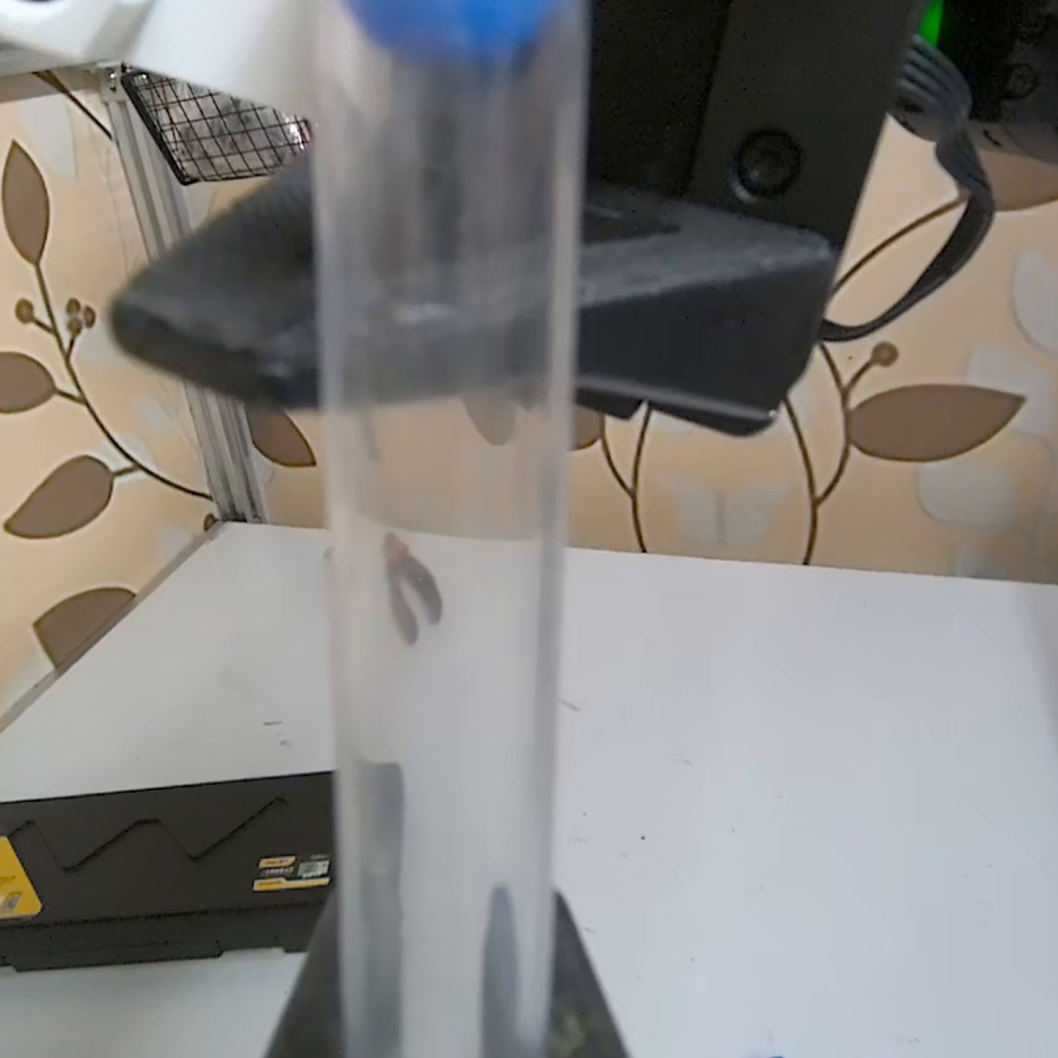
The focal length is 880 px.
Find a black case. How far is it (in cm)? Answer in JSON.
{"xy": [167, 872], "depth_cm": 44.7}
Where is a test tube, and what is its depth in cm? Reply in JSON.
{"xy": [429, 1031], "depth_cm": 6.4}
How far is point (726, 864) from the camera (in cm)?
42.9
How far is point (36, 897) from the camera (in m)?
0.445
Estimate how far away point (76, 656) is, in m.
0.701
